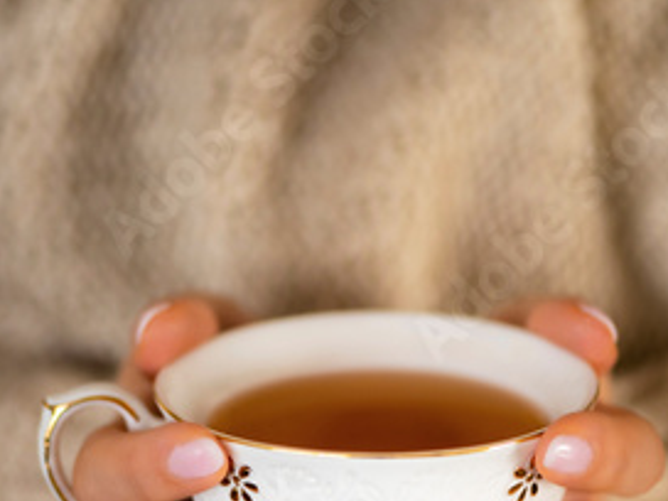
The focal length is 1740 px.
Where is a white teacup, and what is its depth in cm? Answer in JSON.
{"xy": [354, 489], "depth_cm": 35.9}
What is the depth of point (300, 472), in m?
0.359
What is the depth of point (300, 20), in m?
0.505
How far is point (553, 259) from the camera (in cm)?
53.4
